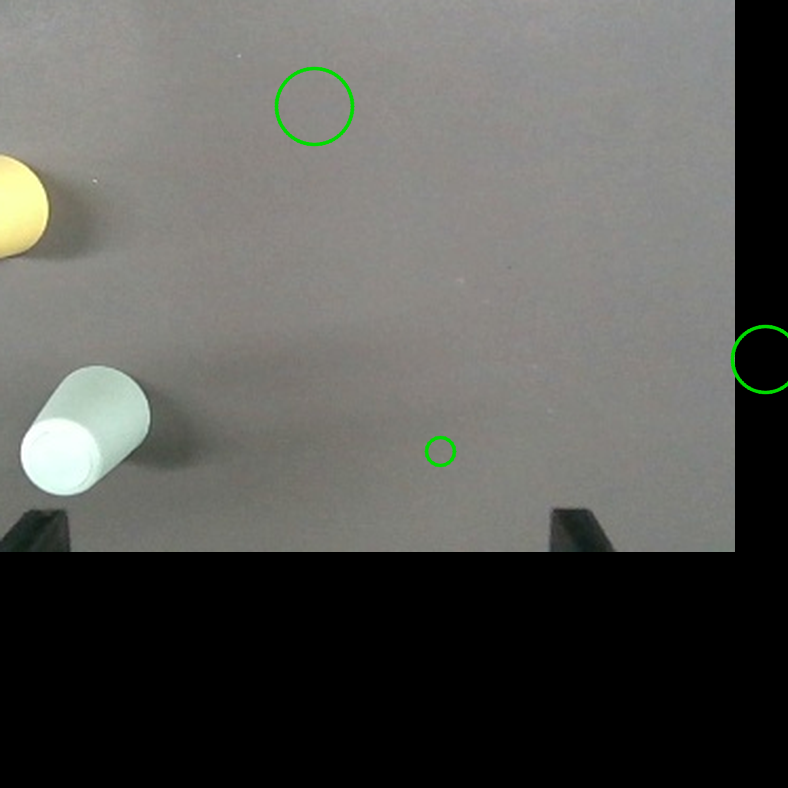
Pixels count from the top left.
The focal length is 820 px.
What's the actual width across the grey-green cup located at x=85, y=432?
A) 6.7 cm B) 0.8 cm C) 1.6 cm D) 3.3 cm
A
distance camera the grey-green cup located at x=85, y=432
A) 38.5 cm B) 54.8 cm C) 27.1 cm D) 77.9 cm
B
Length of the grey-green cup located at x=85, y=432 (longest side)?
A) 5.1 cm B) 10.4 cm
B
